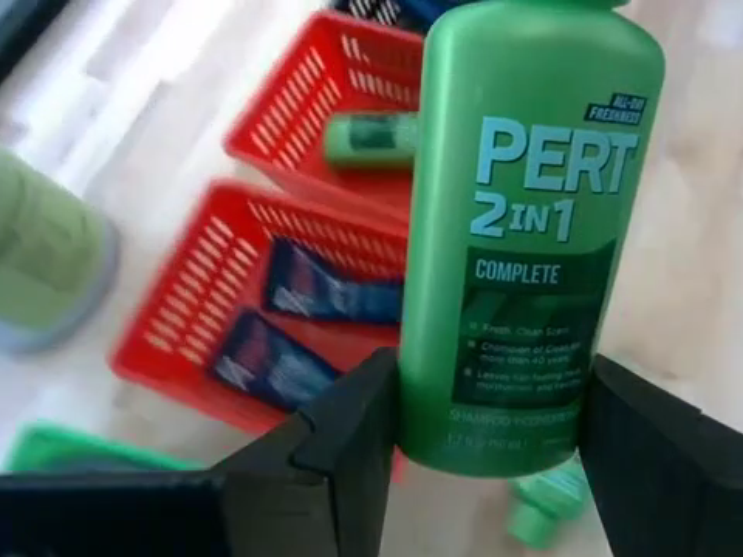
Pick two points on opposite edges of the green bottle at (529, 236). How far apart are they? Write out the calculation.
Actual size ≈ 3.5 cm
Opposite edges: (411, 226), (621, 244)
Apparent size = √((621 - 411)² + (244 - 226)²) = 211 px
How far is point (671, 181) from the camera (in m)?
0.311
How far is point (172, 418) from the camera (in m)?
0.285
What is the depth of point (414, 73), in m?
0.314
